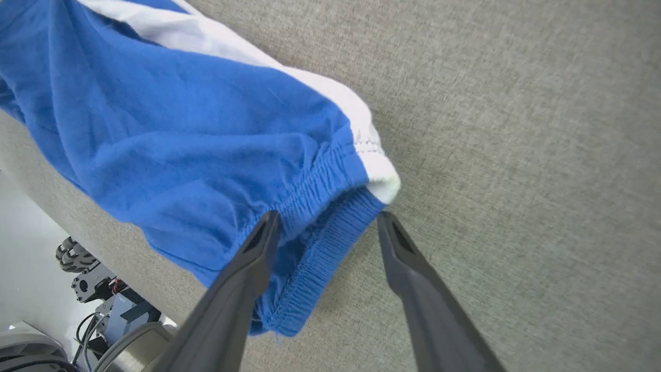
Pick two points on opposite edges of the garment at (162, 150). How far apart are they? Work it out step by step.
Physical size ≈ 13.3 cm
Edge pixels: (110, 213), (253, 44)
Size in pixels = √((253 - 110)² + (213 - 44)²) = 221 px
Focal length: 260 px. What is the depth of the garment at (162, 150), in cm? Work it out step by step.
Distance from the camera = focal length · physical size / size in pixels = 260 · 13.3 / 221 = 15.6 cm
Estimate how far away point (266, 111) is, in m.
0.13
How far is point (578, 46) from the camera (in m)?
0.11
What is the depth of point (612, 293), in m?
0.11
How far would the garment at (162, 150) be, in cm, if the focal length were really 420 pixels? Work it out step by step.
Distance from the camera = focal length · physical size / size in pixels = 420 · 13.3 / 221 = 25.3 cm
